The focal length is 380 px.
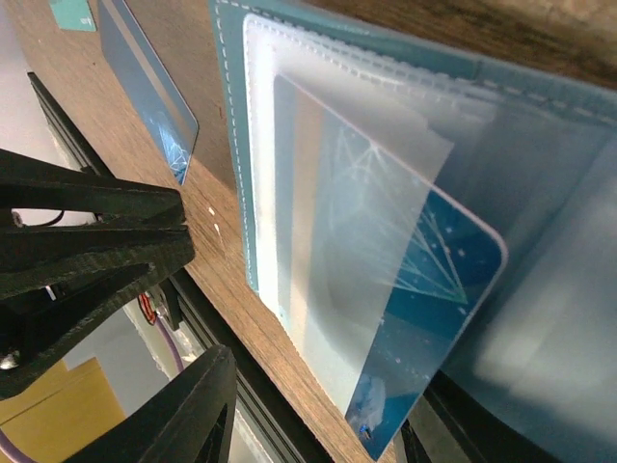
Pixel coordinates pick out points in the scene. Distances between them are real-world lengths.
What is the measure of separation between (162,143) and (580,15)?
17.4 cm

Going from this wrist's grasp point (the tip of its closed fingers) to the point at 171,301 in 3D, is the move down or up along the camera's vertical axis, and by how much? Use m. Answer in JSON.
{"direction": "down", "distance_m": 0.025}

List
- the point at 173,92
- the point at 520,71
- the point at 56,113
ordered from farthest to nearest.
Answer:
the point at 56,113 > the point at 173,92 > the point at 520,71

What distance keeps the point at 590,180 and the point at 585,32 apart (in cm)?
1.9

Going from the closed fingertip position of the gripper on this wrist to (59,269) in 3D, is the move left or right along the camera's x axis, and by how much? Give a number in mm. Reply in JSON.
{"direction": "left", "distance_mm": 70}

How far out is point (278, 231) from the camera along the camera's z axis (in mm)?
98

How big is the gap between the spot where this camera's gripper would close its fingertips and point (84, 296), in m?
0.086

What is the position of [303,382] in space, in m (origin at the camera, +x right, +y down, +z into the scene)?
(-0.002, 0.071, 0.176)

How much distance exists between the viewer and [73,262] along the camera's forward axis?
105 millimetres

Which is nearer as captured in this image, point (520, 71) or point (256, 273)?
point (520, 71)

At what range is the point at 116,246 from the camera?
0.366 feet

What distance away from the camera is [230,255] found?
17.7cm

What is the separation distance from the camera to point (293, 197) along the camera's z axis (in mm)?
83

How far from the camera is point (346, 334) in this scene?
8.7cm

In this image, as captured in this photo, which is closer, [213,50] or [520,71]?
[520,71]

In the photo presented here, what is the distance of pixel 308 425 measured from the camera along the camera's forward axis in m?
0.195

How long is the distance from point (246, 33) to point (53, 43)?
0.295 m

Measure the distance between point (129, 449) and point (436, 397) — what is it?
5.1cm

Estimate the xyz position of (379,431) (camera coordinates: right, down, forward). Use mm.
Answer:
(17, 48, 89)

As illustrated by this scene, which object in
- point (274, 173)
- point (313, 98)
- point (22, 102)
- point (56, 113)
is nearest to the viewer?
point (313, 98)

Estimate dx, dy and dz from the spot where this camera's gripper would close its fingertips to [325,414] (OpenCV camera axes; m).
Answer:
(0.007, 0.049, 0.076)

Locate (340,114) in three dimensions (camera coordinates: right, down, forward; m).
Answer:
(0.006, -0.019, 0.061)

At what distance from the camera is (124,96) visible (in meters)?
0.202

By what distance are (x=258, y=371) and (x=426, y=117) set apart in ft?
0.745

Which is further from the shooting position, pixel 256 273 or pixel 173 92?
pixel 173 92

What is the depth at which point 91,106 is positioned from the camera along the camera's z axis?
27.5 cm

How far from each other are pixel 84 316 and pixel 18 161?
53 mm
